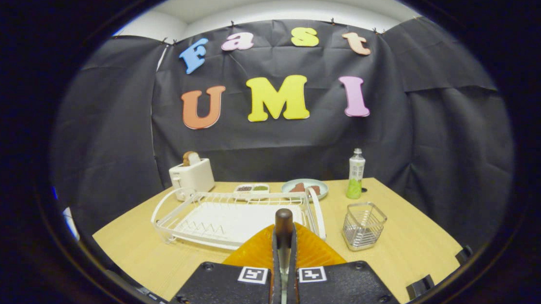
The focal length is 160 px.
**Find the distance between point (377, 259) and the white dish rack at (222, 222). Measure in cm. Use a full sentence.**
The estimated distance from the white dish rack at (222, 222) to point (377, 259) is 41.3 cm.

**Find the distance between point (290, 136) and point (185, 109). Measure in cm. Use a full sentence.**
The estimated distance from point (185, 109) to point (290, 136) is 68.6 cm.

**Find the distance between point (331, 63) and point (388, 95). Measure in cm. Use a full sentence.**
The estimated distance from point (388, 95) to point (331, 63) is 42.4 cm.

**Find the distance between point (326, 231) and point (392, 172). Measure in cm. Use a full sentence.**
The estimated distance from point (392, 172) to point (326, 231) is 75.6 cm.

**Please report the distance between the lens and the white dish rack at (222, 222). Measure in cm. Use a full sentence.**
The z-distance from the camera to the white dish rack at (222, 222) is 38.7 cm.

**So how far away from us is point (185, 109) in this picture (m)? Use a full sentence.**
Point (185, 109) sits 0.847 m from the camera.

